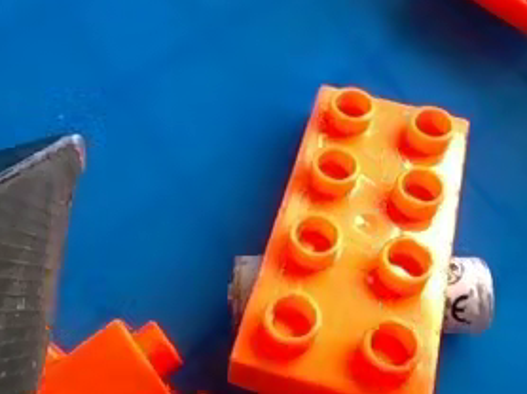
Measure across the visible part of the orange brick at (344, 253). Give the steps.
Actual size: about 2.9 cm
Edges: (271, 236), (445, 277)
Size in the image = sqrt((445 - 271)^2 + (277 - 236)^2) = 179 px
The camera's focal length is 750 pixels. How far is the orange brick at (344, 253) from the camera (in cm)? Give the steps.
Depth = focal length * actual size / size in the image = 750 * 2.9 / 179 = 12.2 cm
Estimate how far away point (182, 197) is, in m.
0.15
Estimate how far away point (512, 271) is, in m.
0.14
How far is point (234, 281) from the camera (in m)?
0.13
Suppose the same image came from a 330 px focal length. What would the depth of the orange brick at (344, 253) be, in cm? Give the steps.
Depth = focal length * actual size / size in the image = 330 * 2.9 / 179 = 5.3 cm
